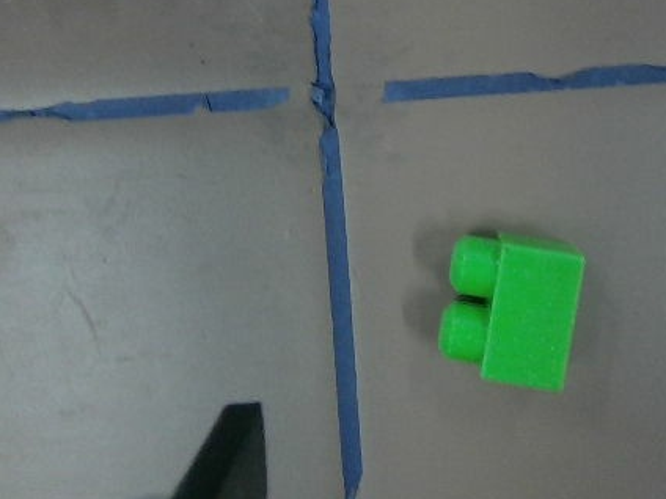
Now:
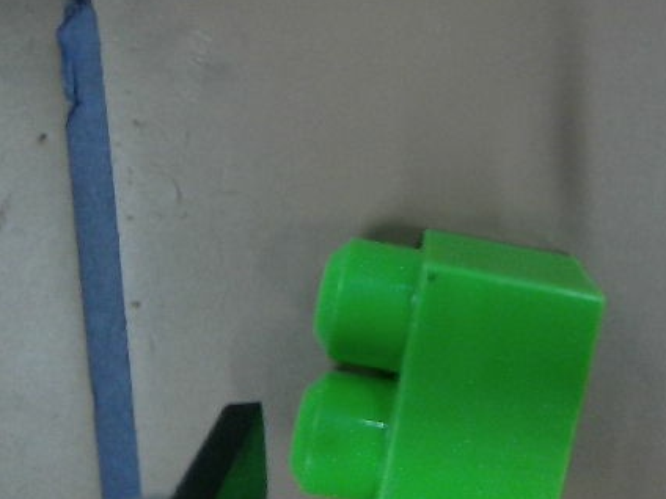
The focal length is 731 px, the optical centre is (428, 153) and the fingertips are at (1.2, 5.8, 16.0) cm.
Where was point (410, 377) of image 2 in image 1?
[497, 298]
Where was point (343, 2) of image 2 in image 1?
[455, 122]
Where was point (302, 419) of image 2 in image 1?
[444, 322]
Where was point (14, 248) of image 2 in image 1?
[296, 247]
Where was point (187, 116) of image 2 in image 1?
[381, 179]
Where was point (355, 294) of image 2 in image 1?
[470, 261]
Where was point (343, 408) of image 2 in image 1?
[464, 316]
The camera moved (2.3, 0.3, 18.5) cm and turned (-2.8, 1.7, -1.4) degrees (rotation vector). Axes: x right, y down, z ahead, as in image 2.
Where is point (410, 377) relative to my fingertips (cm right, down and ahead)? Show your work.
Match in image 1: (497, 298)
Lens distortion: small
With the camera's turn undone = (497, 298) rotated by (2.8, -1.7, 1.4) degrees = (472, 262)
Shift in y = 262 − 377 = -115 px
Pixels from centre = 262 − 153 = 109 px
Depth = (focal length × move down − pixels from centre × move ahead) ÷ shift = (731 × 0.3 − 109 × 18.5) ÷ (-115) = (219.3 − 2016.5) ÷ (-115) = -1797.2 ÷ (-115) = 15.6 cm
Right of the camera = (x − centre x) × depth ÷ focal length = (410 − 428) × 15.6 ÷ 731 = -0.4 cm
Down from the camera = (y − centre y) × depth ÷ focal length = (377 − 153) × 15.6 ÷ 731 = 4.8 cm
From the fingertips = (right, down, depth) − fingertips = (-0.4, 4.8, 15.6) − (1.2, 5.8, 16.0) = (-1.6, -1.0, -0.4) cm
Between the fingers? maybe
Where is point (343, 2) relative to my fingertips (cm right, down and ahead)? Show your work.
Match in image 1: (455, 122)
Lens distortion: small
With the camera's turn undone = (455, 122) rotated by (2.8, -1.7, 1.4) degrees = (435, 87)
Shift in x = 435 − 343 = 92 px
Pixels from centre = 435 − 428 = 7 px
Depth = (focal length × move right − pixels from centre × move ahead) ÷ shift = (731 × 2.3 − 7 × 18.5) ÷ 92 = (1681.3 − 129.5) ÷ 92 = 1551.8 ÷ 92 = 16.9 cm
Right of the camera = (x − centre x) × depth ÷ focal length = (343 − 428) × 16.9 ÷ 731 = -2.0 cm
Down from the camera = (y − centre y) × depth ÷ focal length = (2 − 153) × 16.9 ÷ 731 = -3.5 cm
From the fingertips = (right, down, depth) − fingertips = (-2.0, -3.5, 16.9) − (1.2, 5.8, 16.0) = (-3.2, -9.3, 0.9) cm
Between the fingers? no
